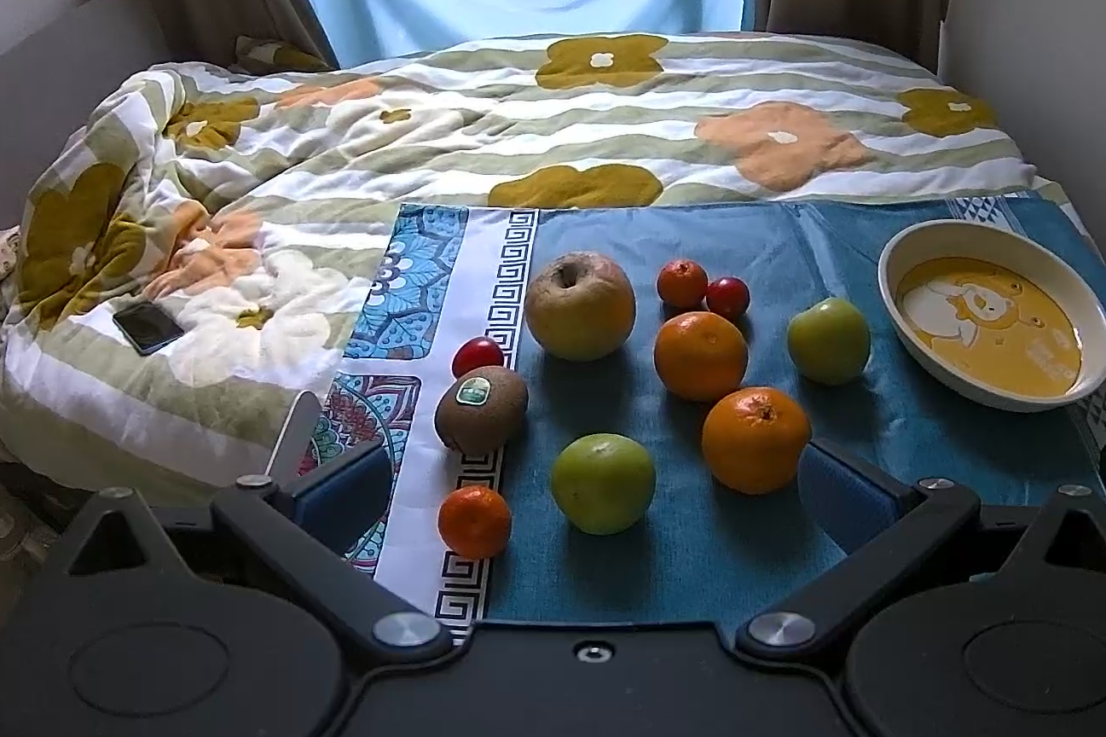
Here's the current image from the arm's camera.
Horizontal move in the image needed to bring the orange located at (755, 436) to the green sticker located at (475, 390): left.
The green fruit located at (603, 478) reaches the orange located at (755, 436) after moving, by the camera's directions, 7.9 centimetres right, 1.8 centimetres up and 1.2 centimetres forward.
